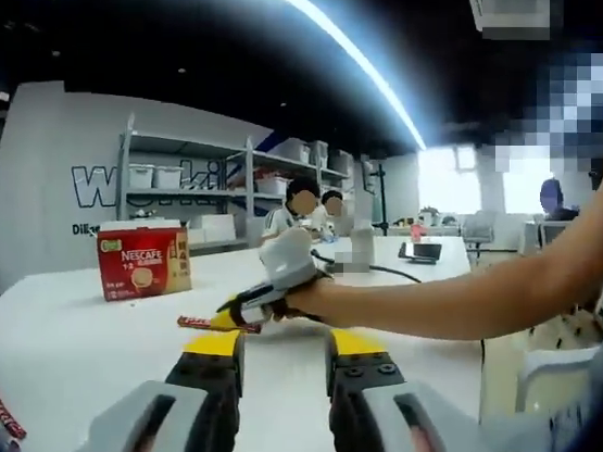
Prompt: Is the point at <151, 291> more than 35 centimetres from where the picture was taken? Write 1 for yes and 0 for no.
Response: 1

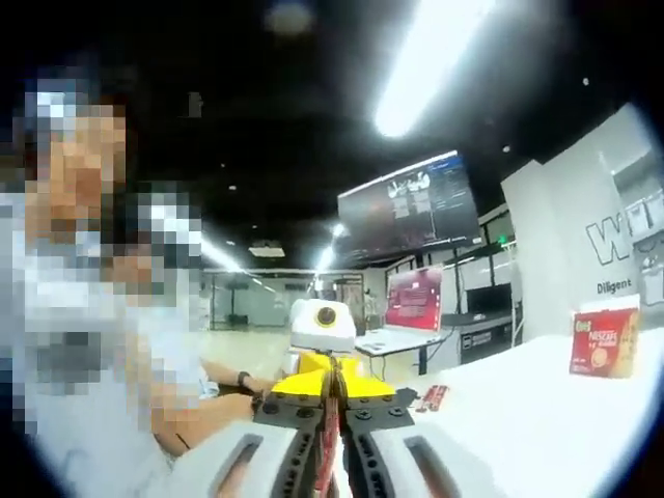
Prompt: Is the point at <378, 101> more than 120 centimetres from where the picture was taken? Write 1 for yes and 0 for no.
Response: 1

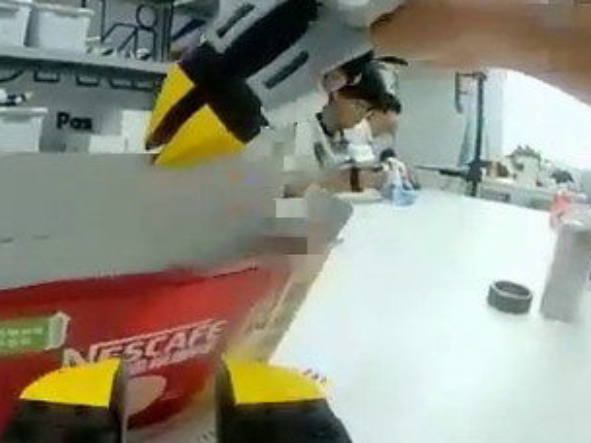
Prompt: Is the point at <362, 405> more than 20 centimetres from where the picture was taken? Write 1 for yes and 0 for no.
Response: 1

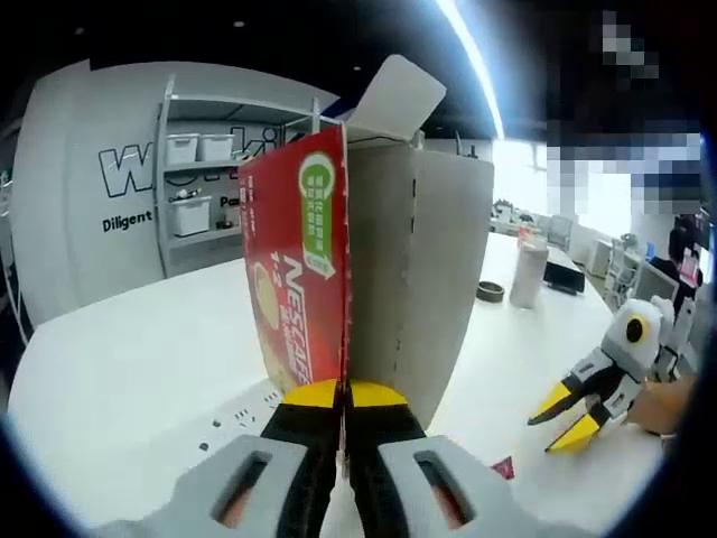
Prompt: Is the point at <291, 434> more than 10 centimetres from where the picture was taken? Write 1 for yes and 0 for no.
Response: 0

